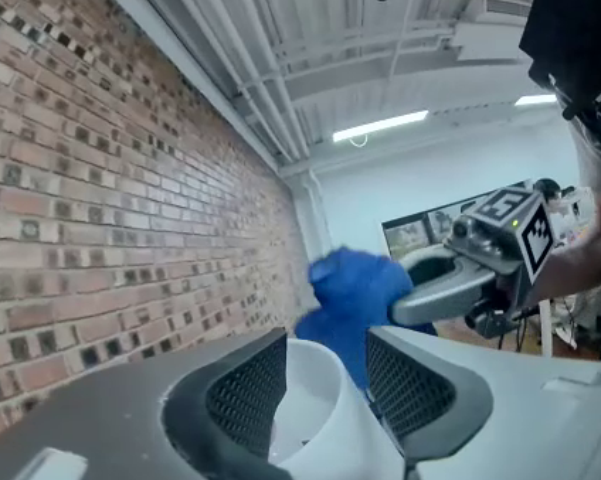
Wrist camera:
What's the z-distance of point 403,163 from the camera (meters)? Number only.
3.28
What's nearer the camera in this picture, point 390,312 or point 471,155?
point 390,312
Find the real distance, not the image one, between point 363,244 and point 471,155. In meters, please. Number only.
2.66
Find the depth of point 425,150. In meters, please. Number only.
3.19
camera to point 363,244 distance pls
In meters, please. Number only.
3.48
